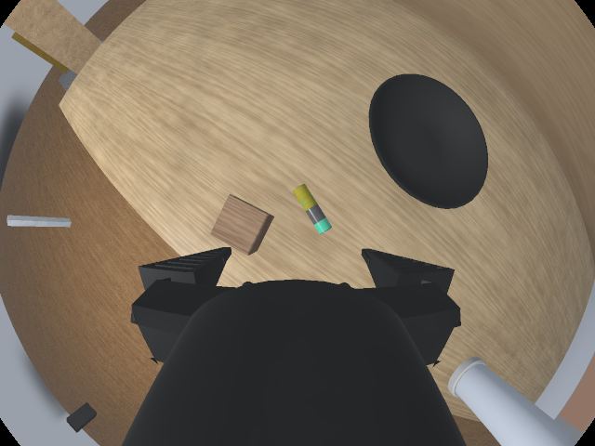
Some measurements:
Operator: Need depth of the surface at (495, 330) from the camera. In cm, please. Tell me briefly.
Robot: Roughly 27.4 cm from the viewpoint.
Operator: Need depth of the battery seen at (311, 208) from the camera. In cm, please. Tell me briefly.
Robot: Roughly 27.0 cm from the viewpoint.
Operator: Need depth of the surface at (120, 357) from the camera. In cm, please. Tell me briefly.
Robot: Roughly 104.4 cm from the viewpoint.
